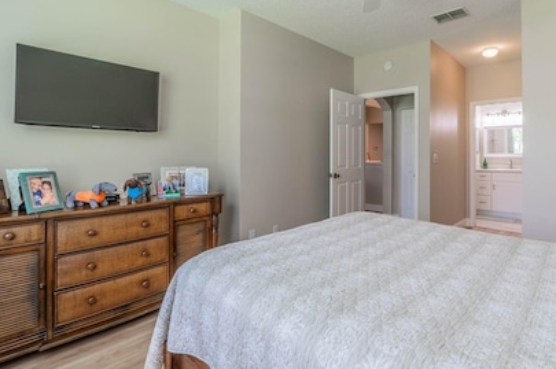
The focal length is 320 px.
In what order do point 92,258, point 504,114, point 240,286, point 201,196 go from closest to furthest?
point 240,286, point 92,258, point 201,196, point 504,114

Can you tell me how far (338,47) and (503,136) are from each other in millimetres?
3985

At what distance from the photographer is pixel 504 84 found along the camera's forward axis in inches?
172

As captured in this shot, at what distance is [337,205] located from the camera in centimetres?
410

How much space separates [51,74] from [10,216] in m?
1.02

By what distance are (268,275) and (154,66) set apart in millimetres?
2530

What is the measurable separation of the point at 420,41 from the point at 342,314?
12.7 feet

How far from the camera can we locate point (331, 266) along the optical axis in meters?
1.36

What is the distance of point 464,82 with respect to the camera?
4778mm

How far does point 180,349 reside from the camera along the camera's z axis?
57.8 inches

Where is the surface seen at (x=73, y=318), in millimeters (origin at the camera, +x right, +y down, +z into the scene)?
(-1246, 820, 2323)

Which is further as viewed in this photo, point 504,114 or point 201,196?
point 504,114

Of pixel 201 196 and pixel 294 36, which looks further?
pixel 294 36

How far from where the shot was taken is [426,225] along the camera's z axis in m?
2.01

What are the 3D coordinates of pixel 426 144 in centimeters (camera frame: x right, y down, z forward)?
(192, -52, 382)

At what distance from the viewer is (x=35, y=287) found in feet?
7.19

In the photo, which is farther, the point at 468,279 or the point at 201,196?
the point at 201,196

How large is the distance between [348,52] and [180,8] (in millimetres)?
2272

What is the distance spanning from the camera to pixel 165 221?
2.67m

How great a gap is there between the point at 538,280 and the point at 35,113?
10.0 ft

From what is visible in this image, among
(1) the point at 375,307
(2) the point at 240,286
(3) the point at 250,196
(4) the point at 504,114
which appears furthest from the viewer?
(4) the point at 504,114

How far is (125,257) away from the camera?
2.50 m

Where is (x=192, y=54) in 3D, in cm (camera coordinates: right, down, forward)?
(-83, -135, 328)
